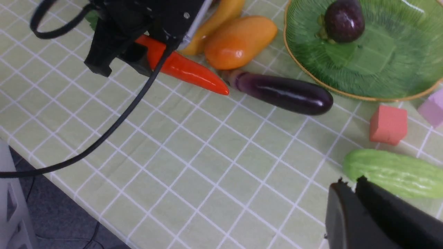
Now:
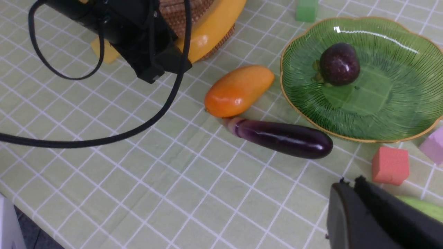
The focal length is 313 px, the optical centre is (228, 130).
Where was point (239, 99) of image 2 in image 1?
[240, 51]
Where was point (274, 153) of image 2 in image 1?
[273, 108]
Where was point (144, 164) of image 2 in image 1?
[142, 113]
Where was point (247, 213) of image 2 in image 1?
[244, 164]
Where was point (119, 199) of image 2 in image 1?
[116, 145]
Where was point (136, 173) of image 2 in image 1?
[134, 121]
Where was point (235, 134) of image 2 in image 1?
[235, 87]
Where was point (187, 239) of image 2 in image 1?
[184, 185]
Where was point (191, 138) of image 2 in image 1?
[191, 89]
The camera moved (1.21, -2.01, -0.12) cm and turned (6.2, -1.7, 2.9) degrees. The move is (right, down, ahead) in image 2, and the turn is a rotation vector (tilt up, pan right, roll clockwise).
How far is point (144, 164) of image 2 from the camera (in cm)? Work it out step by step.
Same point in image 1: (142, 113)
Lens distortion: small
With the camera's turn undone = (142, 113) rotated by (-6.2, 1.7, -2.9) degrees = (152, 151)
Parallax in y = 151 - 164 = -13 px
Pixels from centre = 151 - 130 = 21 px
Depth = (focal length * move down - pixels from centre * move ahead) / parallax = (313 * (-2.01) - 21 * (-0.12)) / (-13) = (-629.13 - (-2.52)) / (-13) = -626.61 / (-13) = 48.2 cm
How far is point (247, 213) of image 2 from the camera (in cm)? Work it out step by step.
Same point in image 1: (244, 164)
Lens distortion: small
With the camera's turn undone = (244, 164) rotated by (-6.2, 1.7, -2.9) degrees = (256, 198)
Parallax in y = 198 - 213 = -15 px
Pixels from centre = 198 - 130 = 68 px
Depth = (focal length * move down - pixels from centre * move ahead) / parallax = (313 * (-2.01) - 68 * (-0.12)) / (-15) = (-629.13 - (-8.16)) / (-15) = -620.97 / (-15) = 41.4 cm
